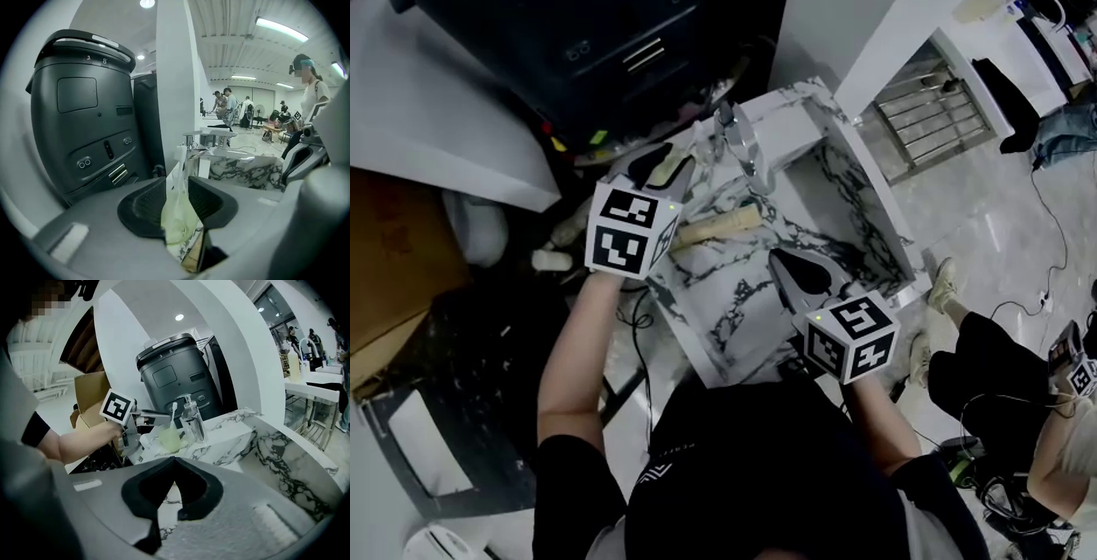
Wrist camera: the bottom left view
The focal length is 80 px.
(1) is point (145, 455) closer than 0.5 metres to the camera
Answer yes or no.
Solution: yes
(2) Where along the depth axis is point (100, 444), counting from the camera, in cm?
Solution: Close to 17.3 centimetres.
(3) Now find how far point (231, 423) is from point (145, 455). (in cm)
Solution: Around 34.0 centimetres, point to point.
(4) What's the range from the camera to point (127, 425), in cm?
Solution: That's 17.4 centimetres.
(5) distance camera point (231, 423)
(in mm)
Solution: It's roughly 283 millimetres from the lens.
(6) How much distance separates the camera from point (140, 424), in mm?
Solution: Close to 210 millimetres.
